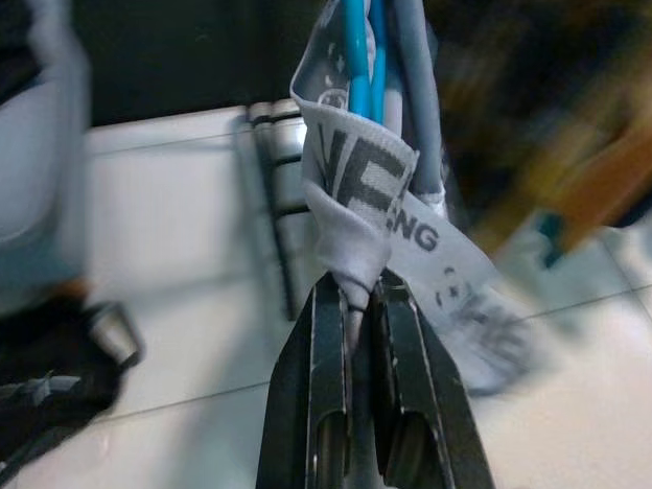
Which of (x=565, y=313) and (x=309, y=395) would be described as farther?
(x=565, y=313)

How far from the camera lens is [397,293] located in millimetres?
83

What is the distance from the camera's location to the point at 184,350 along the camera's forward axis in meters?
0.801

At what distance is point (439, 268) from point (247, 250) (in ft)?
2.562

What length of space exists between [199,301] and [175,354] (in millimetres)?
108

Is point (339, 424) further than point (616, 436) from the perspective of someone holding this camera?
No

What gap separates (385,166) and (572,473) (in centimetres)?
85.2

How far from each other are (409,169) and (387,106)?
1.09 inches

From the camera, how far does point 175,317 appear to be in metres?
0.823

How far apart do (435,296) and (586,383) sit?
83.7 cm

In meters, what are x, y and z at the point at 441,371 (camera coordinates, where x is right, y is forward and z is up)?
(0.019, 0.071, -0.021)

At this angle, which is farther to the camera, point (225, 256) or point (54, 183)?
point (225, 256)

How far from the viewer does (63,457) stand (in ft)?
2.403

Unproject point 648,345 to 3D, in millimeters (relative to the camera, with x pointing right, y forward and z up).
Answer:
(632, 819, -198)

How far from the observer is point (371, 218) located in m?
0.089

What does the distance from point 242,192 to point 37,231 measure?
440 millimetres

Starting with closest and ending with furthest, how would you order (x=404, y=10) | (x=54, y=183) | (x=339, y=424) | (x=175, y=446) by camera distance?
(x=339, y=424), (x=404, y=10), (x=54, y=183), (x=175, y=446)

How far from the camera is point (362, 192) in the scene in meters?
0.087

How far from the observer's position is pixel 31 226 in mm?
542

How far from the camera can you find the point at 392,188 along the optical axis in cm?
8.9

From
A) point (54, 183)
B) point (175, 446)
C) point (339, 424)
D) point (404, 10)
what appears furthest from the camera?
point (175, 446)

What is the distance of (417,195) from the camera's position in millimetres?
126

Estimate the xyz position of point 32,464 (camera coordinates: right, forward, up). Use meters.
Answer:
(-0.497, 0.725, -0.373)
